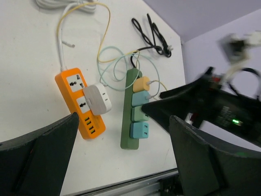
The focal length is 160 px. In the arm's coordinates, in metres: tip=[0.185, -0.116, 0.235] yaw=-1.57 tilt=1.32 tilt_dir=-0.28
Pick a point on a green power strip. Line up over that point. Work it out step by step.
Green power strip: at (125, 135)
Where the gripper would land: (35, 132)
Error right in the picture: about 0.221 m
Error up in the picture: about 0.013 m
Picture right, in the arm's axes = (cos(yaw), sin(yaw)) = (cos(-1.57), sin(-1.57)) = (0.001, -1.000)
Picture up, in the arm's axes = (-sin(yaw), cos(yaw)) = (1.000, 0.001)
Move = error right * picture right + error up * picture up = 0.221 * (0.001, -1.000) + 0.013 * (1.000, 0.001) = (0.013, -0.221) m
Goal = tip + move = (0.185, -0.116) + (0.013, -0.221) = (0.198, -0.337) m
Distance to move = sqrt(0.013^2 + (-0.221)^2) = 0.221 m
Already lined up (within 0.02 m)? 0.221 >= 0.02, so no
